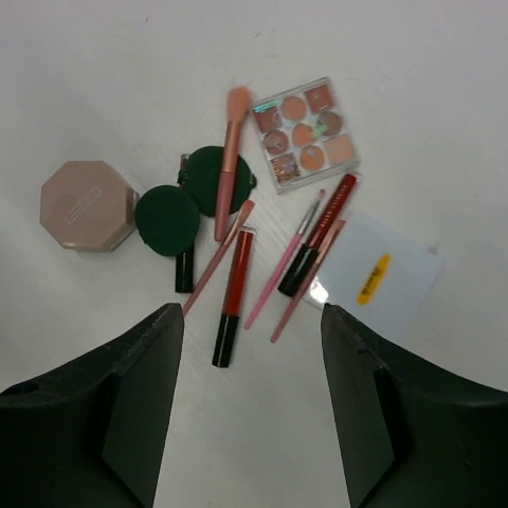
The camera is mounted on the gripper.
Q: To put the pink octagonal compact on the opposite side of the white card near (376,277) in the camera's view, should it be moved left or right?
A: right
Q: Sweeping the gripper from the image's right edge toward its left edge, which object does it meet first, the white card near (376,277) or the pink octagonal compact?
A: the white card
